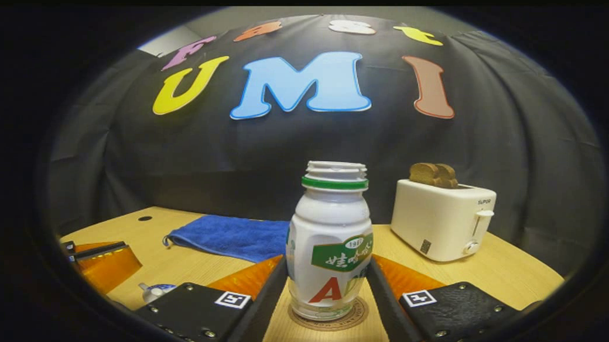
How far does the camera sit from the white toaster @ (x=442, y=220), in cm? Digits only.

20.1

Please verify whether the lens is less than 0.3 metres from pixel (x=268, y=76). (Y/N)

N

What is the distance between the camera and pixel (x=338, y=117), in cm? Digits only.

41.0

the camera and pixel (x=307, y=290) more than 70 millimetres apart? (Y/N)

Y

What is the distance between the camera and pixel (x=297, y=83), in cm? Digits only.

41.3

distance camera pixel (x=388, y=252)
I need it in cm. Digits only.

28.8

